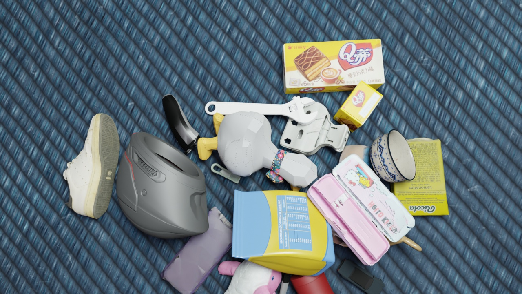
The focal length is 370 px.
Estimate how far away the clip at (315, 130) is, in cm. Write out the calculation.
Endpoints: (287, 119), (346, 143)
Physical span ≈ 14.9 cm
Span in pixels = √((346 − 287)² + (143 − 119)²) = 64 px
Depth = focal length × physical span ÷ span in pixels = 370 × 14.9 ÷ 64 = 86.1 cm
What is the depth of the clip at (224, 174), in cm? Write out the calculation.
Endpoints: (211, 165), (239, 180)
Physical span ≈ 7.7 cm
Span in pixels = √((239 − 211)² + (180 − 165)²) = 32 px
Depth = focal length × physical span ÷ span in pixels = 370 × 7.7 ÷ 32 = 89.0 cm
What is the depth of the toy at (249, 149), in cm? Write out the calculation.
Endpoints: (197, 142), (316, 166)
Physical span ≈ 26.7 cm
Span in pixels = √((316 − 197)² + (166 − 142)²) = 121 px
Depth = focal length × physical span ÷ span in pixels = 370 × 26.7 ÷ 121 = 81.6 cm
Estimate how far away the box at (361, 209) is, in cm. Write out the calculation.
Endpoints: (336, 165), (401, 242)
Physical span ≈ 21.3 cm
Span in pixels = √((401 − 336)² + (242 − 165)²) = 101 px
Depth = focal length × physical span ÷ span in pixels = 370 × 21.3 ÷ 101 = 78.0 cm
